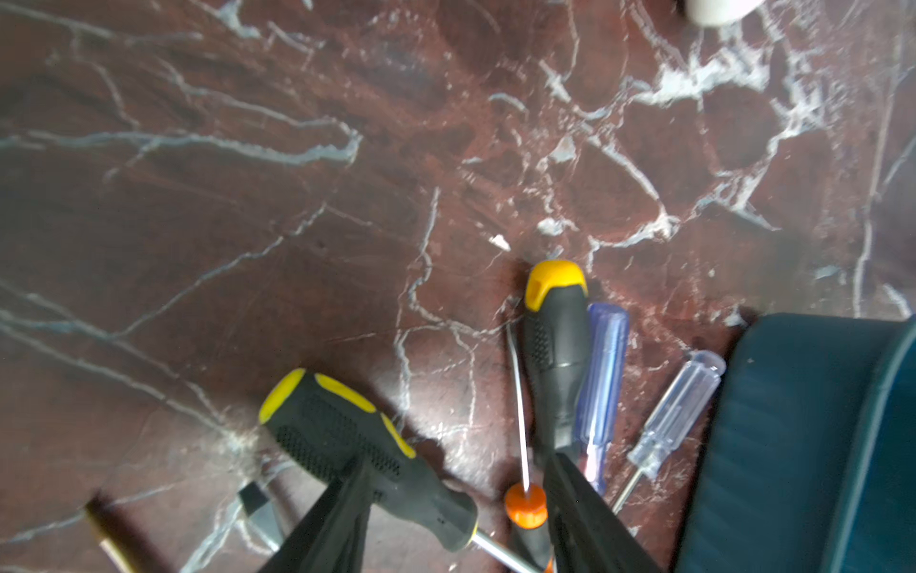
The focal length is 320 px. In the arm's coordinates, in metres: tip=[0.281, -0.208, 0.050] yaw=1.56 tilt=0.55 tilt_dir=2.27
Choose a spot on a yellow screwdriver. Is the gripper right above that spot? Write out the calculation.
Yellow screwdriver: pixel (326, 424)
Going straight down, the gripper lands at: (419, 408)
Error right in the picture ≈ -0.035 m
Error up in the picture ≈ 0.013 m, ignoring height (the point only appears below the landing spot because of the viewpoint)
Picture right, in the arm's axes = (cos(yaw), sin(yaw)) = (cos(1.56), sin(1.56)) = (0.011, 1.000)
Picture up, in the arm's axes = (-sin(yaw), cos(yaw)) = (-1.000, 0.011)
Move = error right × picture right + error up × picture up = -0.035 × (0.011, 1.000) + 0.013 × (-1.000, 0.011) = (-0.013, -0.035) m
Goal = tip + move = (0.281, -0.208) + (-0.013, -0.035) = (0.268, -0.243) m
Distance to move = √((-0.013)² + (-0.035)²) = 0.037 m
Lined up (within 0.02 m)? 0.037 ≥ 0.02, so no
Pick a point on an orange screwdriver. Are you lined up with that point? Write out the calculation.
Orange screwdriver: pixel (526, 498)
Going straight down, the gripper lands at: (419, 408)
Error right in the picture ≈ 0.044 m
Error up in the picture ≈ -0.043 m
Picture right, in the arm's axes = (cos(yaw), sin(yaw)) = (cos(1.56), sin(1.56)) = (0.011, 1.000)
Picture up, in the arm's axes = (-sin(yaw), cos(yaw)) = (-1.000, 0.011)
Move = error right × picture right + error up × picture up = 0.044 × (0.011, 1.000) + (-0.043) × (-1.000, 0.011) = (0.043, 0.044) m
Goal = tip + move = (0.281, -0.208) + (0.043, 0.044) = (0.324, -0.164) m
Distance to move = √(0.043² + 0.044²) = 0.062 m
Lined up (within 0.02 m)? 0.062 ≥ 0.02, so no
